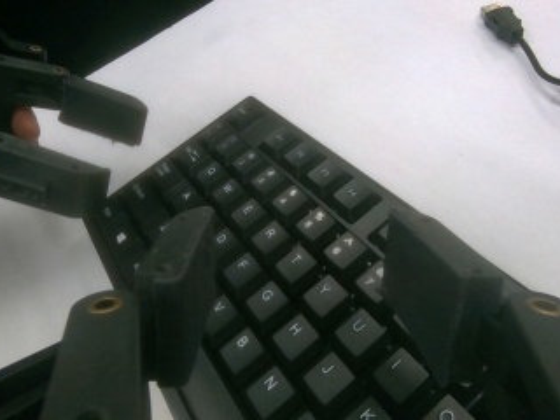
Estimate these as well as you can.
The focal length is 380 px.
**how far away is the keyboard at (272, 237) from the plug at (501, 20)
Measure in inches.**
Approx. 8.3 inches

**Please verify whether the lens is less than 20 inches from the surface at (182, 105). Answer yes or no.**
Yes

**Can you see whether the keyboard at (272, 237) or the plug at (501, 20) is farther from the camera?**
The plug

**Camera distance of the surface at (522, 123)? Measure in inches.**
Approx. 8.1 inches

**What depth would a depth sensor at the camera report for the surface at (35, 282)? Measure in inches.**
Approx. 8.5 inches

